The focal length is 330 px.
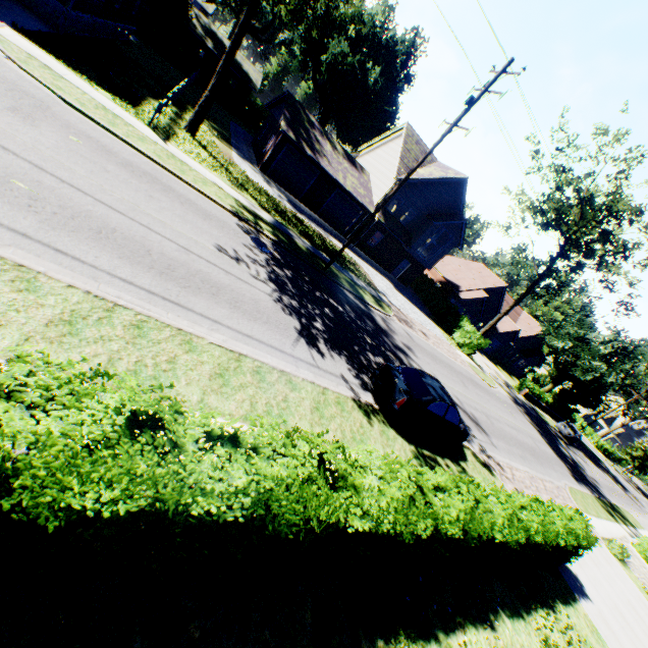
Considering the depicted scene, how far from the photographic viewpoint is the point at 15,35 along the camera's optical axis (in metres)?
11.7

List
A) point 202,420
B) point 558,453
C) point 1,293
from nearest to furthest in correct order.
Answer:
point 202,420 → point 1,293 → point 558,453

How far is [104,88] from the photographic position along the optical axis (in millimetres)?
14496

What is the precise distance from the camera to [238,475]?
344 centimetres

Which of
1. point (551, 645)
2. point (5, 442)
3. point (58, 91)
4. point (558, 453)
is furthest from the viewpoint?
point (558, 453)

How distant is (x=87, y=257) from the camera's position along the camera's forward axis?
6613mm

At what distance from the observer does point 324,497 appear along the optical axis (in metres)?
4.13

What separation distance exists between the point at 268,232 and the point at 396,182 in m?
18.3

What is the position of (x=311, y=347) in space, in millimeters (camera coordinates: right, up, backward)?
(-412, -773, -10549)

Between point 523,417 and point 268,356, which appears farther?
point 523,417

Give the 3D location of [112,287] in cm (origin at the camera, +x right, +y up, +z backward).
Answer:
(-423, 72, -651)

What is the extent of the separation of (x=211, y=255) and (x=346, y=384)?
19.5 feet

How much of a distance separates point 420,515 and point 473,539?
85.9 inches

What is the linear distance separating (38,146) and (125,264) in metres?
4.18

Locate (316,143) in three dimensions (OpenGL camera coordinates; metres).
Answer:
(-0.63, 14.88, -26.76)

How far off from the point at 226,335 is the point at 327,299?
771 centimetres

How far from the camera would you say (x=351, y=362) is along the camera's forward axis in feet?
39.1

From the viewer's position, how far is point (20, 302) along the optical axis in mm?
4889

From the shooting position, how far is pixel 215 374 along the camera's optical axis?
6609 mm

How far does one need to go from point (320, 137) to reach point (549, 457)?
31518 millimetres

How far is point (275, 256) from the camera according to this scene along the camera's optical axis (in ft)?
47.2

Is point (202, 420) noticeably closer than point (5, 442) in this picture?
No

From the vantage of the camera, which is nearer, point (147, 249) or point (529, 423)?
point (147, 249)
